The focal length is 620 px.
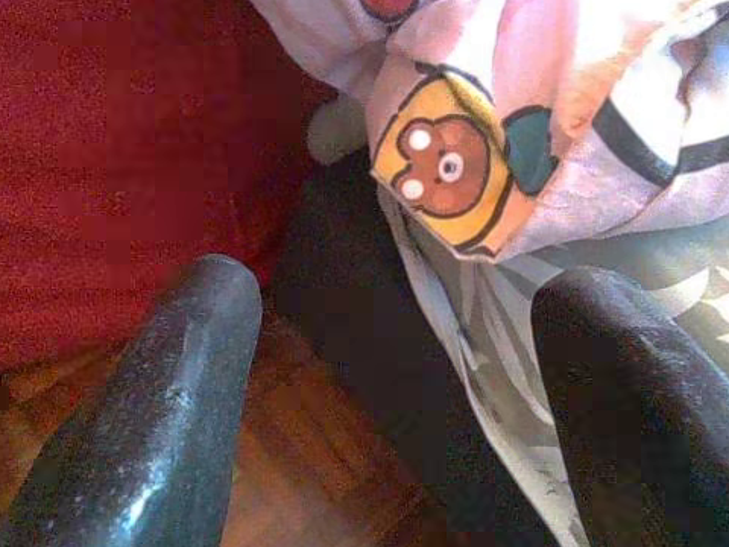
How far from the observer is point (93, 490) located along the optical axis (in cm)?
5.5

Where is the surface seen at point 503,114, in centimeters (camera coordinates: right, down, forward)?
(6.3, -7.2, 27.6)

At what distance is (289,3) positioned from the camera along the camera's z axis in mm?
305

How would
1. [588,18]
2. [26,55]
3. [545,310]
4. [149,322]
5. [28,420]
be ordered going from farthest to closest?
1. [28,420]
2. [26,55]
3. [588,18]
4. [545,310]
5. [149,322]

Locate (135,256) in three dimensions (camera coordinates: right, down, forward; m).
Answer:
(-0.188, -0.014, 0.496)

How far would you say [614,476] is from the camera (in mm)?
78

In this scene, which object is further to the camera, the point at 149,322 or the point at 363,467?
the point at 363,467

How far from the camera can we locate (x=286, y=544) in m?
0.556

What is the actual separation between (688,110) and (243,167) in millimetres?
351

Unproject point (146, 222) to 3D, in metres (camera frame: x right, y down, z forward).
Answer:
(-0.170, -0.040, 0.471)

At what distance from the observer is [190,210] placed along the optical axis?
0.491m

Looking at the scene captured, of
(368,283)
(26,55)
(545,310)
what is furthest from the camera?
(368,283)

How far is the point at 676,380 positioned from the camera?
0.228 feet

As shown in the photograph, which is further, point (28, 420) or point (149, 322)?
point (28, 420)

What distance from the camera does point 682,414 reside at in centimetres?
6.6

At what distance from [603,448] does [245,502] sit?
1.758ft

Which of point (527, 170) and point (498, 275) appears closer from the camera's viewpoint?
point (527, 170)

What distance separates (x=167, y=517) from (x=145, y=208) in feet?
1.415

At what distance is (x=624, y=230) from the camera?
0.257 metres

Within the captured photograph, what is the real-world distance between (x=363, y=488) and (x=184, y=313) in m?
0.556

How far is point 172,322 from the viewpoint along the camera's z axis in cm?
7.5

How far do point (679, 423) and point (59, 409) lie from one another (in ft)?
1.931
